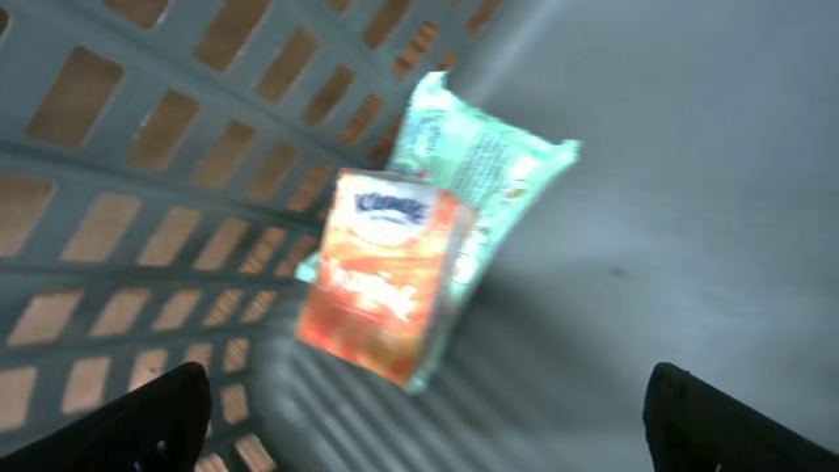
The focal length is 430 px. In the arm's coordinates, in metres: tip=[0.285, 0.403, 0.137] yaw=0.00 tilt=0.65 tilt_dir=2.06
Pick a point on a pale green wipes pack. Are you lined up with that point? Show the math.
Pale green wipes pack: at (462, 151)
Where the gripper would land if it went straight down: (498, 334)
Offset right in the picture: about -0.008 m
Offset up in the picture: about 0.077 m
Picture right, in the arm's axes = (cos(yaw), sin(yaw)) = (cos(0.00), sin(0.00)) = (1.000, 0.000)
Picture up, in the arm's axes = (-sin(yaw), cos(yaw)) = (0.000, 1.000)
Move = offset right * picture right + offset up * picture up = -0.008 * (1.000, 0.000) + 0.077 * (0.000, 1.000) = (-0.008, 0.077) m
Target = tip + move = (0.285, 0.403) + (-0.008, 0.077) = (0.277, 0.480) m
Distance to move = sqrt((-0.008)^2 + 0.077^2) = 0.077 m
Lined up (within 0.02 m)? 0.077 >= 0.02, so no
